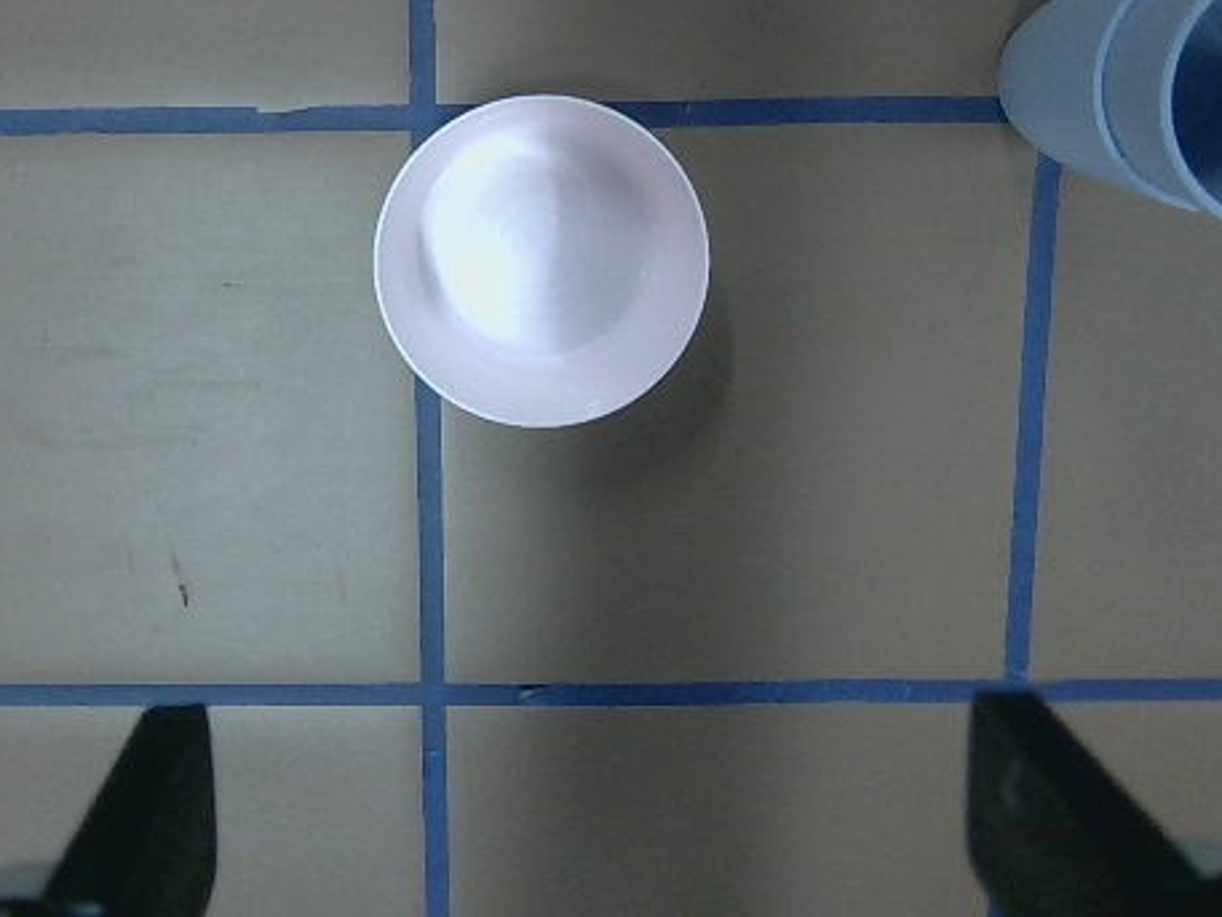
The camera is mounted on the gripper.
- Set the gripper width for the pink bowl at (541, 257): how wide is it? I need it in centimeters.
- 11.9 cm
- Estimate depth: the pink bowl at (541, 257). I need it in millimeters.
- 481 mm
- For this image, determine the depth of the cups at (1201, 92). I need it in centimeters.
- 43.1 cm
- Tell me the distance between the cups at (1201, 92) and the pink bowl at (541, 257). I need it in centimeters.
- 24.0 cm
